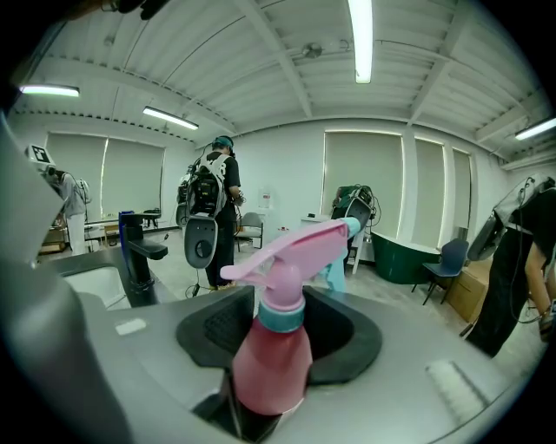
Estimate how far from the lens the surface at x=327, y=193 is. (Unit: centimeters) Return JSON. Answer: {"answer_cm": 256}
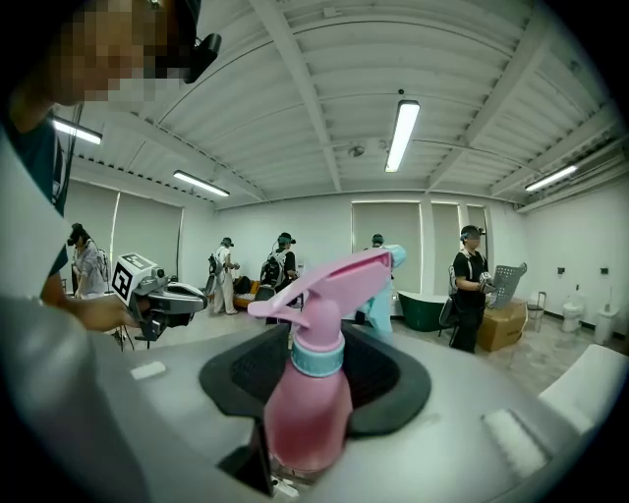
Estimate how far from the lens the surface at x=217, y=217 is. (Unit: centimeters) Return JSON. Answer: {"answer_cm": 430}
